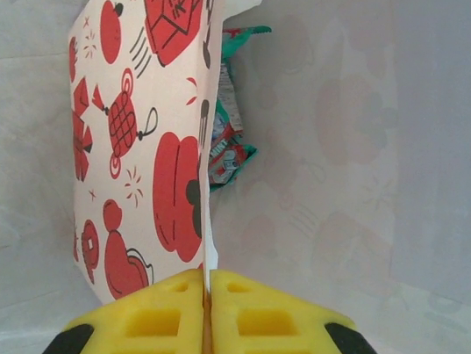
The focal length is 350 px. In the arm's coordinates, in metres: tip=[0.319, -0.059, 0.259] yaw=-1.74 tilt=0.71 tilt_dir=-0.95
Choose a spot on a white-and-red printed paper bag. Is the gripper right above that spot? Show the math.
White-and-red printed paper bag: pixel (153, 125)
Going straight down, the gripper lands at: (62, 206)
Offset right in the image ≈ 0.007 m
Offset up in the image ≈ 0.050 m
Image right, in the arm's axes = (cos(yaw), sin(yaw)) = (cos(-1.74), sin(-1.74)) = (-0.168, -0.986)
Image up, in the arm's axes = (-sin(yaw), cos(yaw)) = (0.986, -0.168)
Move = offset right × image right + offset up × image up = 0.007 × (-0.168, -0.986) + 0.050 × (0.986, -0.168) = (0.048, -0.015) m
Target = tip + move = (0.319, -0.059) + (0.048, -0.015) = (0.367, -0.074) m
Length of the move = √(0.048² + (-0.015)²) = 0.050 m
Lined up (within 0.02 m)? 0.050 ≥ 0.02, so no
